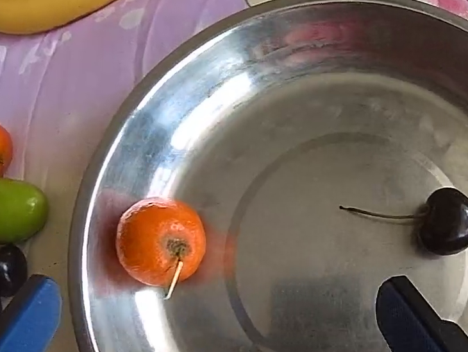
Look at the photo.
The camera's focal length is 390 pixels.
Right or left? Which way must the tangerine seen at (159, 237) be moved for it to appear horizontally centred in the photo? Return JSON.

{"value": "right"}

Is the tangerine seen at (159, 237) broader than 2 centimetres? Return JSON.

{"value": true}

